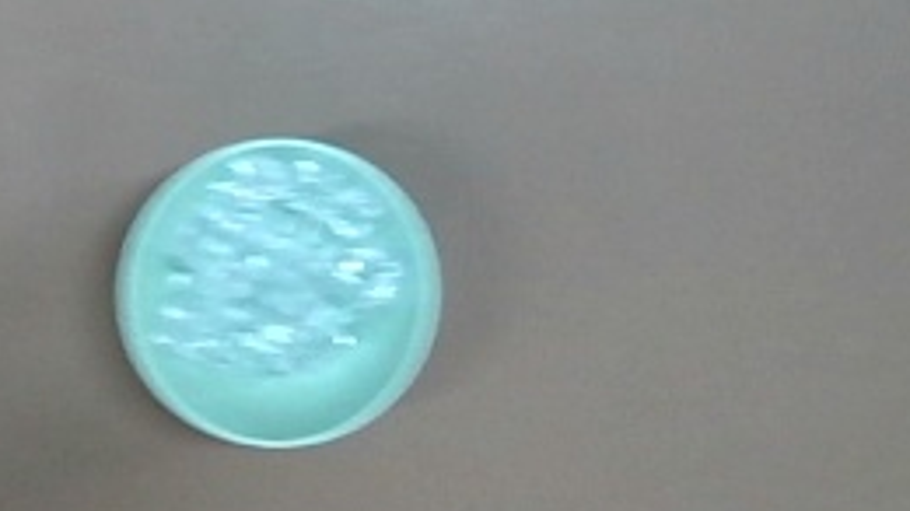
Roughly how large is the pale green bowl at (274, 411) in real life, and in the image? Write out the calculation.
Real size ≈ 13.9 cm
Edges: (117, 294), (439, 294)
Size in pixels = 439 - 117 = 322 px
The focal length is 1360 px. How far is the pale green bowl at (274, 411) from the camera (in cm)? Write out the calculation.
Distance = focal length * real size / size in pixels = 1360 * 13.9 / 322 = 58.7 cm
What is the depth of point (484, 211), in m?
0.64
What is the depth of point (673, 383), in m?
0.65
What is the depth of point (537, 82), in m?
0.63
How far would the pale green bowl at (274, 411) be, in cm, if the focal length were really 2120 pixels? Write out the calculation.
Distance = focal length * real size / size in pixels = 2120 * 13.9 / 322 = 91.5 cm
